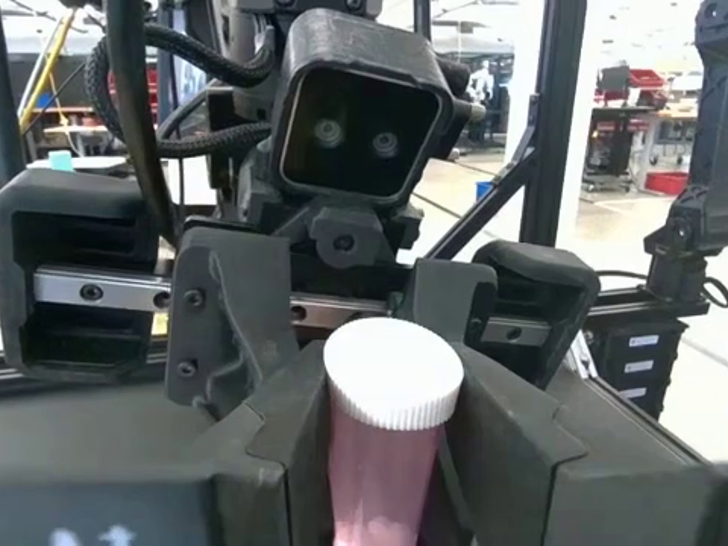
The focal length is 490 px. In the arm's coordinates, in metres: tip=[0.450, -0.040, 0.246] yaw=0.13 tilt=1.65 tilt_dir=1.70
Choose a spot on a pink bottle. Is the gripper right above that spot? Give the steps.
Pink bottle: pixel (393, 366)
Spot straight below the gripper: (387, 363)
Gap right in the image ≈ -0.001 m
Gap up in the image ≈ -0.016 m
Image right, in the arm's axes = (cos(yaw), sin(yaw)) = (cos(0.13), sin(0.13)) = (0.992, 0.130)
Image up, in the arm's axes = (-sin(yaw), cos(yaw)) = (-0.130, 0.992)
Move = gap right × image right + gap up × image up = -0.001 × (0.992, 0.130) + (-0.016) × (-0.130, 0.992) = (0.001, -0.016) m
Goal = tip + move = (0.450, -0.040) + (0.001, -0.016) = (0.451, -0.056) m
Distance to move = √(0.001² + (-0.016)²) = 0.016 m
Lined up (within 0.02 m)? 0.016 < 0.02, so yes
